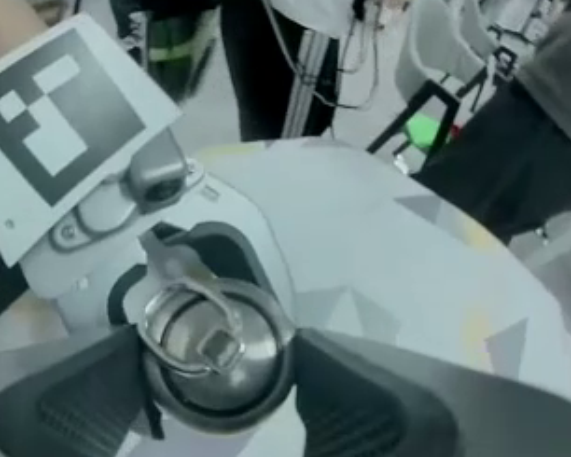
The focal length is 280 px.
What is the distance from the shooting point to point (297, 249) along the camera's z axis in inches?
10.31

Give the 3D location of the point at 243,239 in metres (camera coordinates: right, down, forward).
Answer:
(-0.019, 0.005, 0.130)

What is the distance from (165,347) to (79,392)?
0.139ft

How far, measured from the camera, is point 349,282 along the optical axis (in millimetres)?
256

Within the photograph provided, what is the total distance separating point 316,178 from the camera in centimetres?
30.9

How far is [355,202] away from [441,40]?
3.361ft

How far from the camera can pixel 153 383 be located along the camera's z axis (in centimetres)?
9.9

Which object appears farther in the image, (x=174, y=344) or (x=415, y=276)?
(x=415, y=276)

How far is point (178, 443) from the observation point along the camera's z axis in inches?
6.58

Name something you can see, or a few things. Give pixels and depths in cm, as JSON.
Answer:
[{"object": "lid", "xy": [217, 351], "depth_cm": 9.5}]

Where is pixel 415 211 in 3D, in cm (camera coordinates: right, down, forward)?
(14.6, -1.6, 31.2)

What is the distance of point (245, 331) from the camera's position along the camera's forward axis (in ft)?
0.360

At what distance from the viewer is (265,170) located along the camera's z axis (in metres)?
0.300

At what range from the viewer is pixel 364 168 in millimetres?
331

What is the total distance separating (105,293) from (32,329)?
157 millimetres

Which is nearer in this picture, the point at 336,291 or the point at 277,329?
the point at 277,329

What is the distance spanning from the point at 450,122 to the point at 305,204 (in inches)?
26.11

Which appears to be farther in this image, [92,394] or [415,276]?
[415,276]
